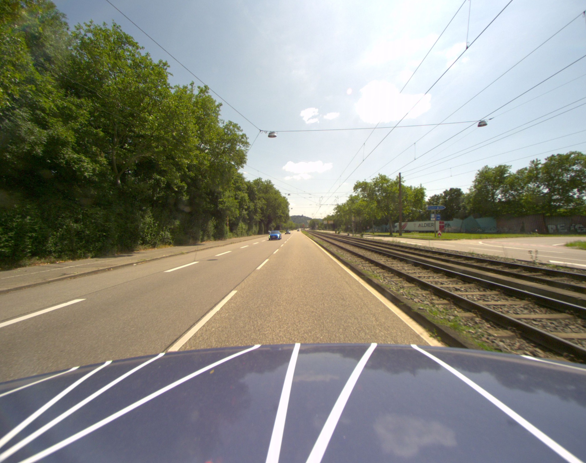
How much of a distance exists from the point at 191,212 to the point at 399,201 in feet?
114

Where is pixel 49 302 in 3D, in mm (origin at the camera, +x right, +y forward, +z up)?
(-6410, 6123, -1863)

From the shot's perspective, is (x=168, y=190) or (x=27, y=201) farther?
(x=168, y=190)

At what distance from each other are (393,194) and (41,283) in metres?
45.7

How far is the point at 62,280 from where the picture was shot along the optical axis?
854 cm

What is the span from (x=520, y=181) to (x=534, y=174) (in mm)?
4423

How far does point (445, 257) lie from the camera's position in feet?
37.5

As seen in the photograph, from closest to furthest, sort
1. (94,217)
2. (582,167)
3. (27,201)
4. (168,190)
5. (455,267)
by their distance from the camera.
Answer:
1. (455,267)
2. (27,201)
3. (94,217)
4. (168,190)
5. (582,167)

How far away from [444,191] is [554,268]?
263ft

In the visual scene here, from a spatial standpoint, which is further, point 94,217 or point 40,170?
point 94,217

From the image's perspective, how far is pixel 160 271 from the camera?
10111 millimetres

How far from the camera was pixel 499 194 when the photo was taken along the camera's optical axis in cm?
5577

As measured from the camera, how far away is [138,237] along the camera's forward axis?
683 inches

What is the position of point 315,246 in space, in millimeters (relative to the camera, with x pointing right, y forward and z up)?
(1992, 20026, -1353)

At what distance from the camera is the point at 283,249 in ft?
62.0

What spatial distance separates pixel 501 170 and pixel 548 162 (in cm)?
836

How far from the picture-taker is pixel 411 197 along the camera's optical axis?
42468 millimetres

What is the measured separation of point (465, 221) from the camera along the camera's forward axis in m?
64.6

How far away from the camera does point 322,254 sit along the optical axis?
14.3 m

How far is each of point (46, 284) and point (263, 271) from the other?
7.33 metres

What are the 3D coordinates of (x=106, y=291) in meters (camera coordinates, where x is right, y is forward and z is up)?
(-5.63, 7.00, -1.82)

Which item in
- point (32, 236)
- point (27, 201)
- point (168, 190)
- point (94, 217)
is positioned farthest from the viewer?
point (168, 190)
